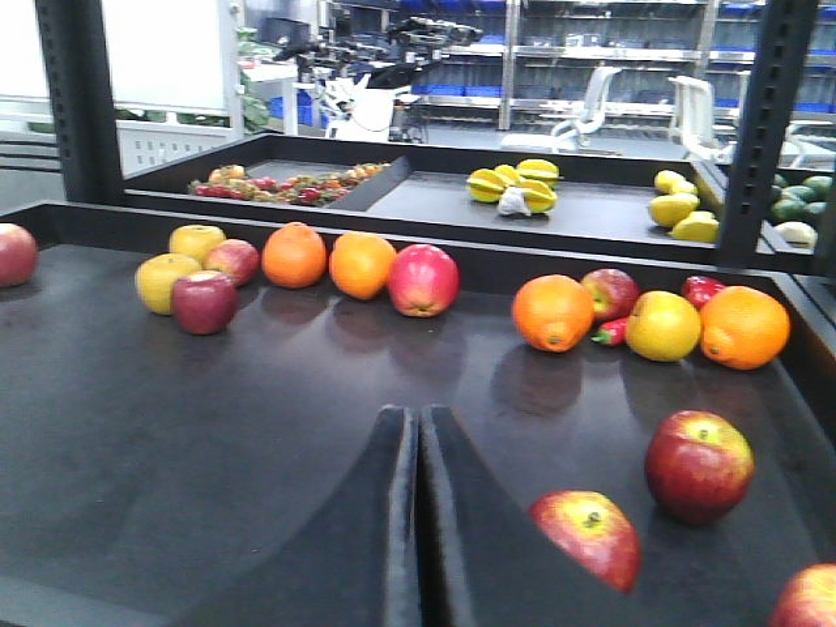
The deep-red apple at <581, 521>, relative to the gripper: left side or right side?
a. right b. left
a.
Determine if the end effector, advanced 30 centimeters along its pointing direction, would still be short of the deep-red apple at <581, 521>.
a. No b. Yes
a.
